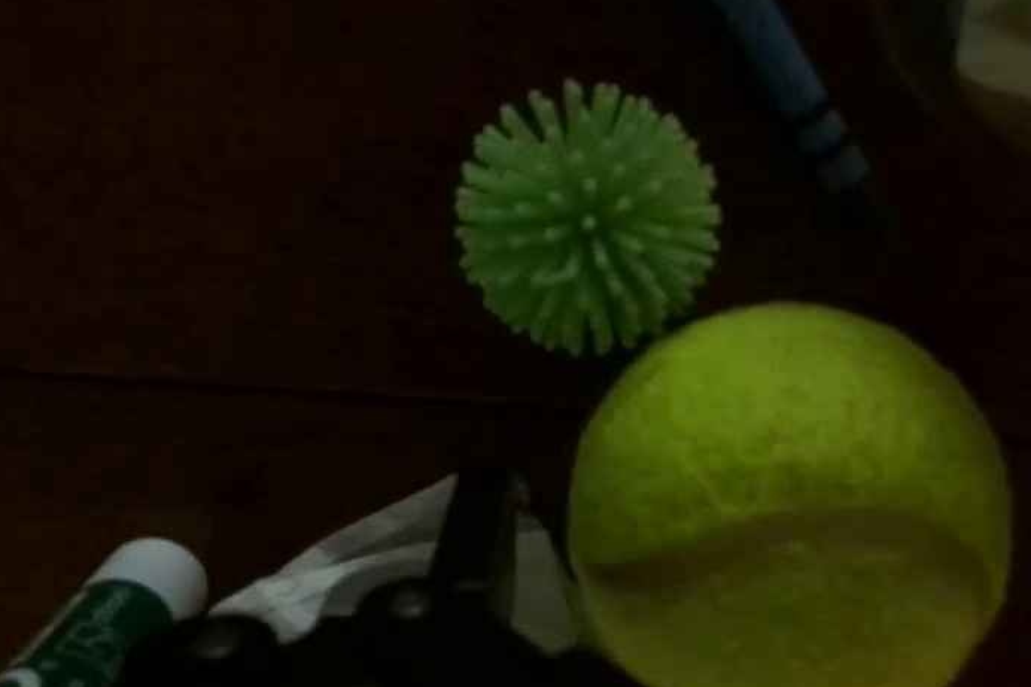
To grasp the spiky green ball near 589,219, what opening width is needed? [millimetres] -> 39mm
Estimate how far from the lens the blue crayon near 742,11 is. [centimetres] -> 17.0cm
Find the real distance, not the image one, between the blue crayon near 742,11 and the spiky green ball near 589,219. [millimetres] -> 43mm
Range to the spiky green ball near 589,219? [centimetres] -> 15.8cm
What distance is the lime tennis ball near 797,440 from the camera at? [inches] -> 5.4in
